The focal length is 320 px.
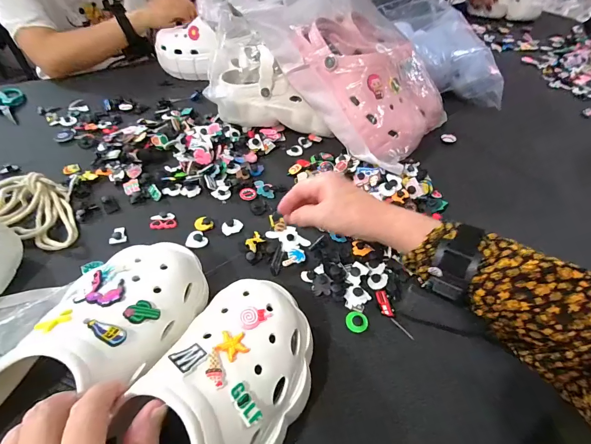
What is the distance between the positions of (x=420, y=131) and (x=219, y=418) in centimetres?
47.6

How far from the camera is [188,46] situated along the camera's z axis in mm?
712

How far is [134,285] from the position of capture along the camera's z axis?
11.39 inches

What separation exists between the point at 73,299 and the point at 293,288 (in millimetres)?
217

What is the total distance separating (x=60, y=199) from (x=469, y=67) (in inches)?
31.00

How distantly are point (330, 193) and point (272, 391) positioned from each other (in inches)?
7.67

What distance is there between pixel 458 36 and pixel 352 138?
1.349 feet

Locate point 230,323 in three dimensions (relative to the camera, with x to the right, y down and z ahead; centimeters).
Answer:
(-5.5, 8.5, 26.9)

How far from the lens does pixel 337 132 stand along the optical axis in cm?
52.2

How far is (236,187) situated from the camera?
1.638 feet

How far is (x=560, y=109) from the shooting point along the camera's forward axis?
2.376ft

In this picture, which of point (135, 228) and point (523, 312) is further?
point (135, 228)

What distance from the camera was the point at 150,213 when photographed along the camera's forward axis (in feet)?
1.527

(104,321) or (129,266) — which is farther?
(129,266)

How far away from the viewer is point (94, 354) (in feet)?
0.753

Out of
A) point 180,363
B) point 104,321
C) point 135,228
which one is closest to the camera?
point 180,363

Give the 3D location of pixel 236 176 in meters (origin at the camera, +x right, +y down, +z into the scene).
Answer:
(-0.094, -0.072, 0.510)

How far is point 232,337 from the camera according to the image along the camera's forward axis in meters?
0.260

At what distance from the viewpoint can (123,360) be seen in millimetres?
247

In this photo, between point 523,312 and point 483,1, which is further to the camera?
point 483,1

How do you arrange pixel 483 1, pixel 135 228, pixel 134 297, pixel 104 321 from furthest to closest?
pixel 483 1, pixel 135 228, pixel 134 297, pixel 104 321

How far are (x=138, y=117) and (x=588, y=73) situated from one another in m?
1.100

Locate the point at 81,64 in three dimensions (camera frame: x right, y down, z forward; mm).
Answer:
(-497, -366, 750)
